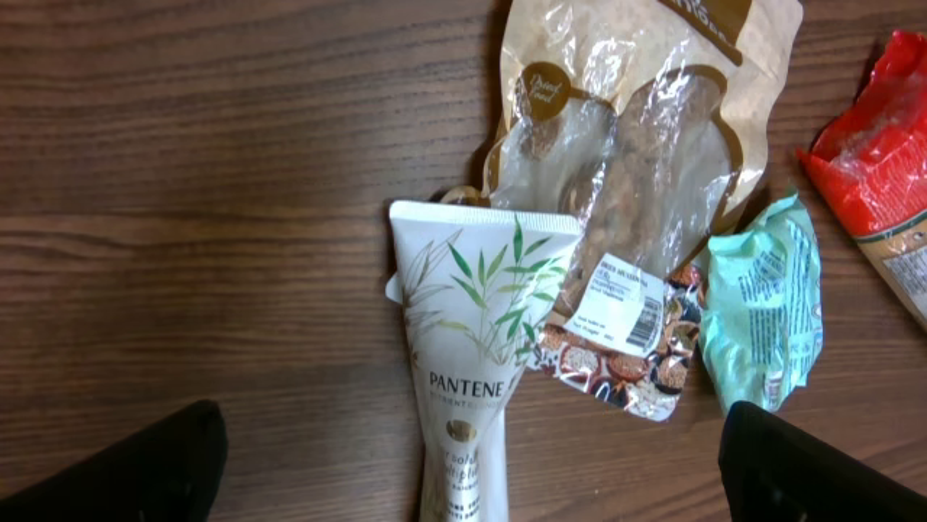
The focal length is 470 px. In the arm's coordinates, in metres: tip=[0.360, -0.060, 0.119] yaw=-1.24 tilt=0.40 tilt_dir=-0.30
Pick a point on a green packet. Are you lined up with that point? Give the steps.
Green packet: at (761, 319)
Spot straight below the gripper: (402, 304)
Error right in the picture: about 0.182 m
Error up in the picture: about -0.015 m
Picture right, in the arm's axes = (cos(yaw), sin(yaw)) = (cos(-1.24), sin(-1.24)) = (0.325, -0.946)
Picture up, in the arm's axes = (-sin(yaw), cos(yaw)) = (0.946, 0.325)
Move = error right * picture right + error up * picture up = 0.182 * (0.325, -0.946) + (-0.015) * (0.946, 0.325) = (0.045, -0.177) m
Target = tip + move = (0.360, -0.060) + (0.045, -0.177) = (0.405, -0.237) m
Distance to move = sqrt(0.045^2 + (-0.177)^2) = 0.183 m
Lined up (within 0.02 m)? 0.183 >= 0.02, so no
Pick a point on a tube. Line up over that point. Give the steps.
Tube: at (481, 255)
Spot straight below the gripper: (402, 304)
Error right in the picture: about 0.033 m
Error up in the picture: about 0.020 m
Picture right, in the arm's axes = (cos(yaw), sin(yaw)) = (cos(-1.24), sin(-1.24)) = (0.325, -0.946)
Picture up, in the arm's axes = (-sin(yaw), cos(yaw)) = (0.946, 0.325)
Move = error right * picture right + error up * picture up = 0.033 * (0.325, -0.946) + 0.020 * (0.946, 0.325) = (0.030, -0.025) m
Target = tip + move = (0.360, -0.060) + (0.030, -0.025) = (0.390, -0.085) m
Distance to move = sqrt(0.030^2 + (-0.025)^2) = 0.039 m
Lined up before the move (within 0.02 m)? 0.039 >= 0.02, so no
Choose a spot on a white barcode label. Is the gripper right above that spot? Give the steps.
White barcode label: at (616, 319)
Spot straight below the gripper: (402, 304)
Error right in the picture: about 0.098 m
Error up in the picture: about -0.010 m
Picture right, in the arm's axes = (cos(yaw), sin(yaw)) = (cos(-1.24), sin(-1.24)) = (0.325, -0.946)
Picture up, in the arm's axes = (-sin(yaw), cos(yaw)) = (0.946, 0.325)
Move = error right * picture right + error up * picture up = 0.098 * (0.325, -0.946) + (-0.010) * (0.946, 0.325) = (0.022, -0.096) m
Target = tip + move = (0.360, -0.060) + (0.022, -0.096) = (0.382, -0.156) m
Distance to move = sqrt(0.022^2 + (-0.096)^2) = 0.098 m
Lined up (within 0.02 m)? 0.098 >= 0.02, so no
